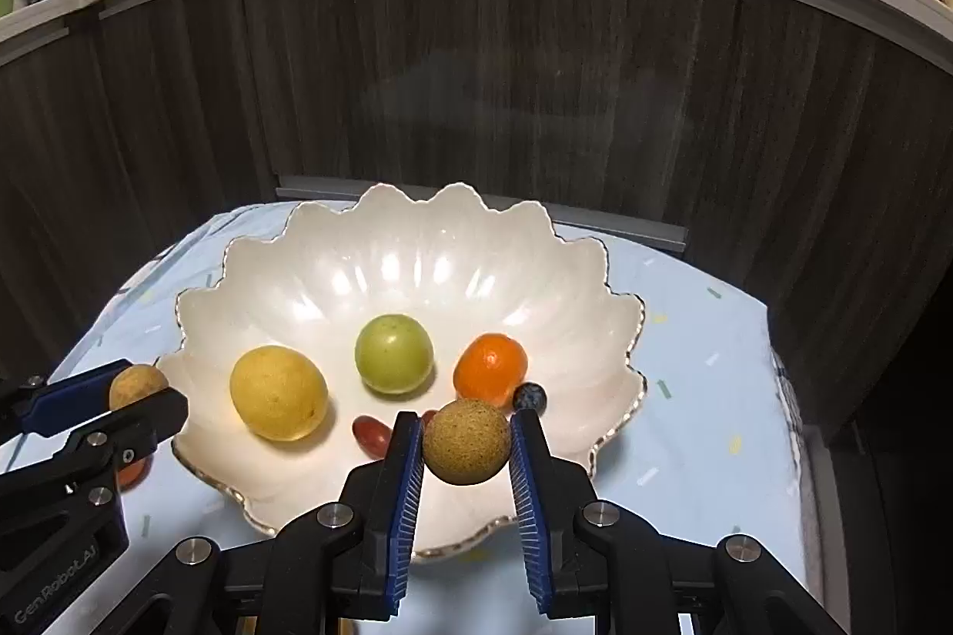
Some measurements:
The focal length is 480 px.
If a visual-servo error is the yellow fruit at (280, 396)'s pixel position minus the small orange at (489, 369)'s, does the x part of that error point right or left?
left
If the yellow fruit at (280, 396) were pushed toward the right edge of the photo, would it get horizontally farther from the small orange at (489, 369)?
no
